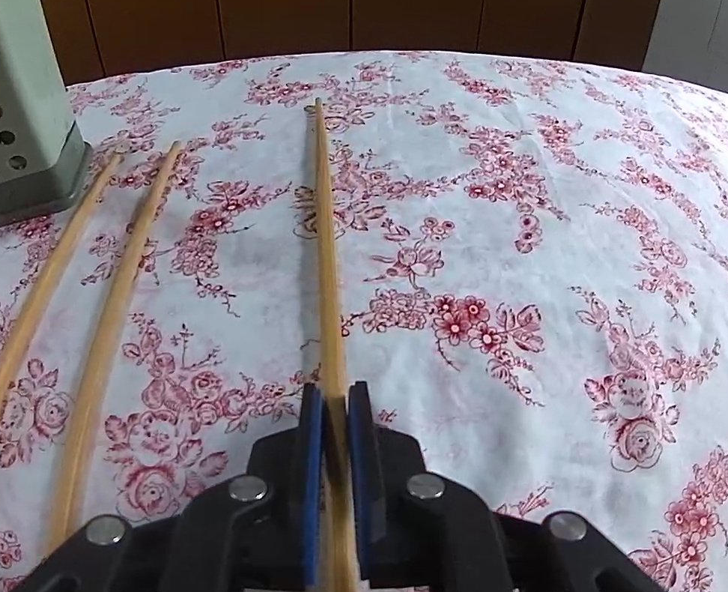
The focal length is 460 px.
additional distance pixel <580, 0> beyond pixel <700, 127> = 89.4 centimeters.
depth to pixel <486, 146> = 22.2 centimeters.
dist pixel <722, 243> to pixel <201, 340> = 25.2 centimeters.
